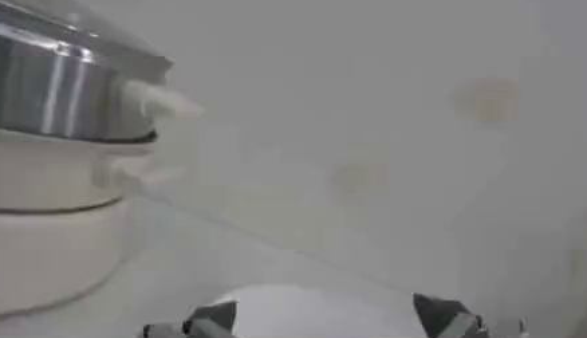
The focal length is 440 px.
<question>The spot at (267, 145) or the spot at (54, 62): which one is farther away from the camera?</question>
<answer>The spot at (267, 145).</answer>
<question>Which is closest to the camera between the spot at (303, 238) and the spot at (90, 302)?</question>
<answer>The spot at (90, 302).</answer>
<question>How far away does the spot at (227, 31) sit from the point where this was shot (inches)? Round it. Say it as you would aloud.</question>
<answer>Twenty-seven inches.</answer>
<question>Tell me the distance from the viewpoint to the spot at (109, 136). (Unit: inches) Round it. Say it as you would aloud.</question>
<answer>Fourteen inches.</answer>
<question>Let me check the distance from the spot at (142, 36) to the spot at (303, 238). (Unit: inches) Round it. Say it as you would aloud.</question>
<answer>Sixteen inches.</answer>
